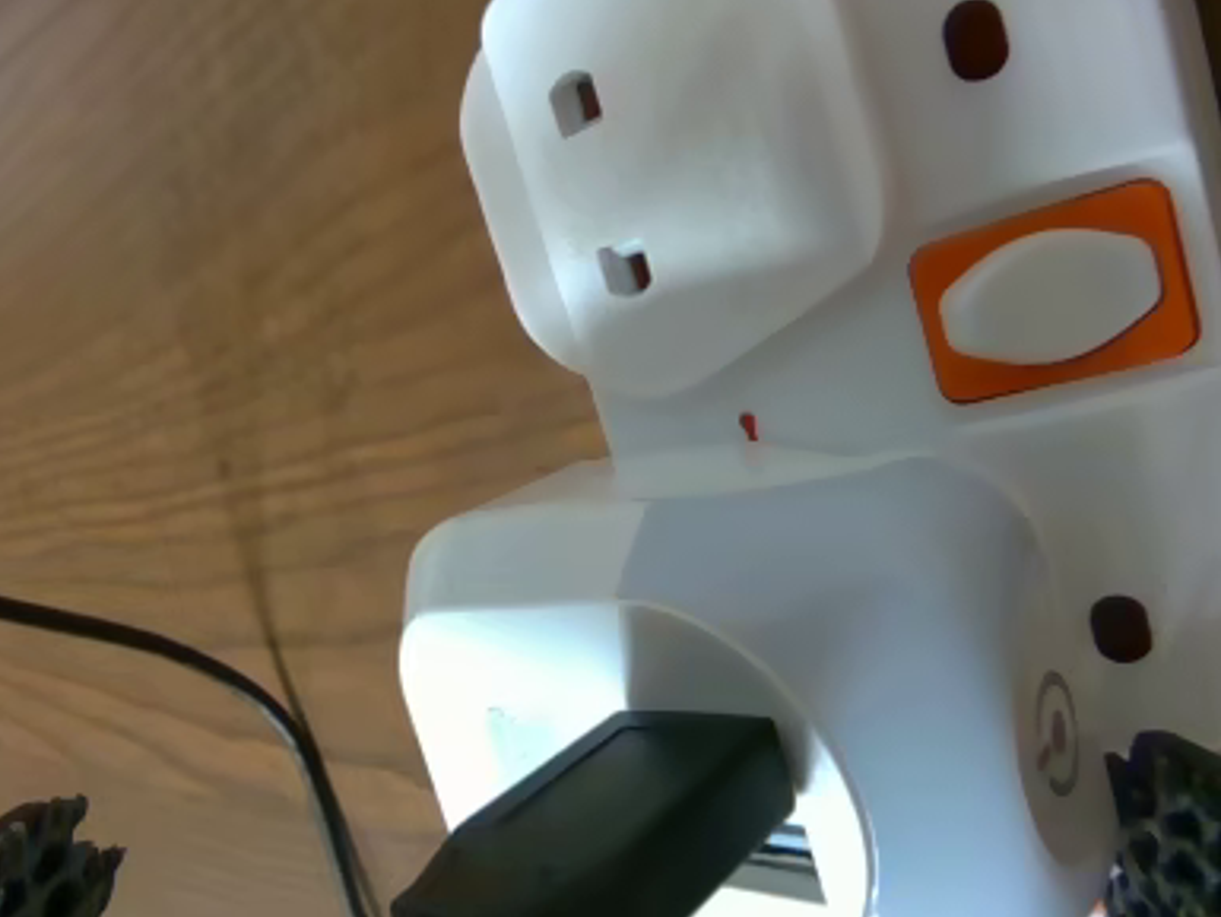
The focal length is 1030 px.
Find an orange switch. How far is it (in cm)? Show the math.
Pixel: (1048, 296)
Opposite edges: (1032, 211), (1077, 379)
Span in pixels = √((1077 - 1032)² + (379 - 211)²) = 174 px
Physical span ≈ 1.5 cm
Distance = focal length × physical span / span in pixels = 1030 × 1.5 / 174 = 8.9 cm
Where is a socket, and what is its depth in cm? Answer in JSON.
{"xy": [1155, 99], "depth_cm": 8.4}
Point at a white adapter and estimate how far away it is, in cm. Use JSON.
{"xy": [826, 671], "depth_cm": 7.6}
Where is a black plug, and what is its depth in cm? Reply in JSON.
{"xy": [600, 842], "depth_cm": 6.6}
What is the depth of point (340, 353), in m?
0.193
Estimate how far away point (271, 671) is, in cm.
24.8
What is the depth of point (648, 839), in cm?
6.6
